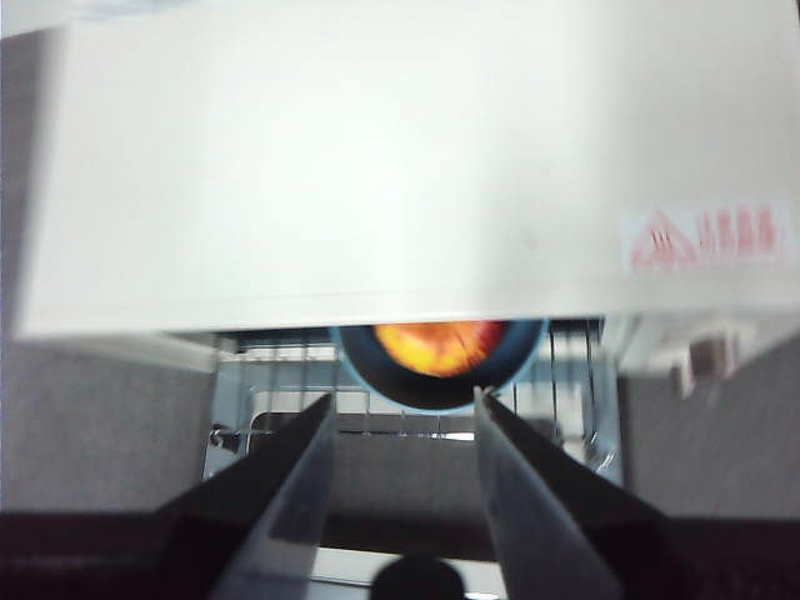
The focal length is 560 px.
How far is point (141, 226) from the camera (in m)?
0.277
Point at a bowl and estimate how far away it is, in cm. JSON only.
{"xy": [433, 393], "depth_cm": 30.1}
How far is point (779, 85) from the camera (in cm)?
20.6
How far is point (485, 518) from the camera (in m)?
0.393
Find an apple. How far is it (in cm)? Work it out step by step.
Location: (438, 345)
Opposite edges: (385, 349), (491, 349)
Apparent size = 491 - 385 = 106 px
Actual size: about 5.6 cm
Depth = focal length * actual size / apparent size = 560 * 5.6 / 106 = 29.6 cm
